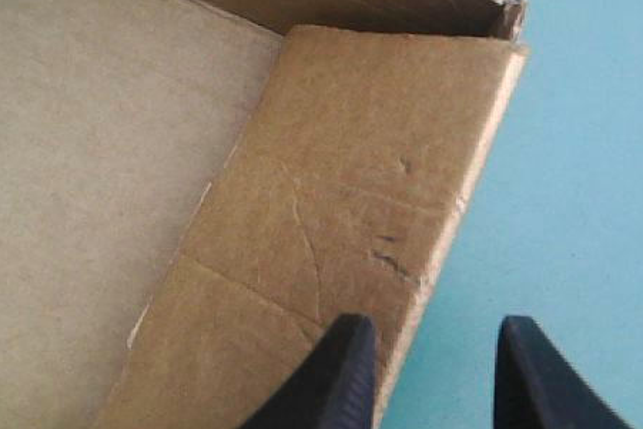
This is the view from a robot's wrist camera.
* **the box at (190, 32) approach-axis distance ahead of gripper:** 0.171 meters
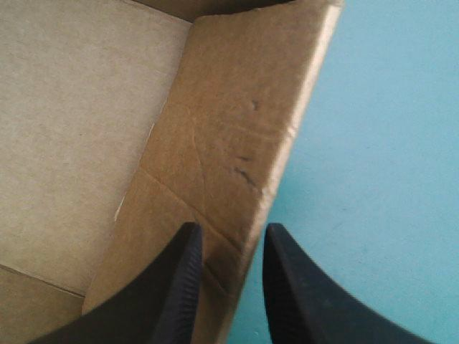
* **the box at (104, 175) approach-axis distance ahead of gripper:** 0.092 meters
